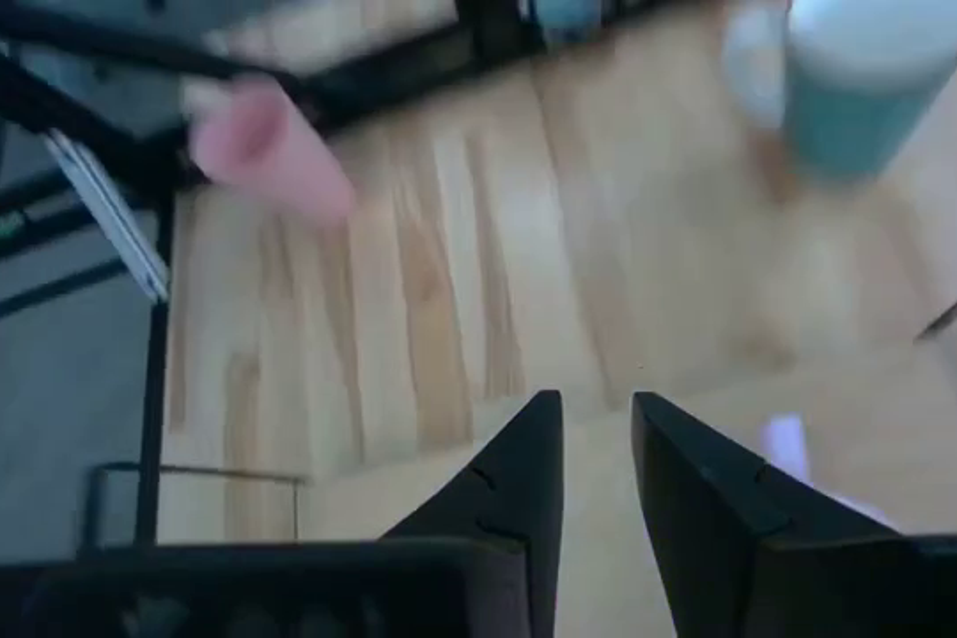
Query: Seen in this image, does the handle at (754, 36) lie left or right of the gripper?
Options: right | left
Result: right
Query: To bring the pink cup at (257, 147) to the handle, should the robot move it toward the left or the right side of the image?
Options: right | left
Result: right
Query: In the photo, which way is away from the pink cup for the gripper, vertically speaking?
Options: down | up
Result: down
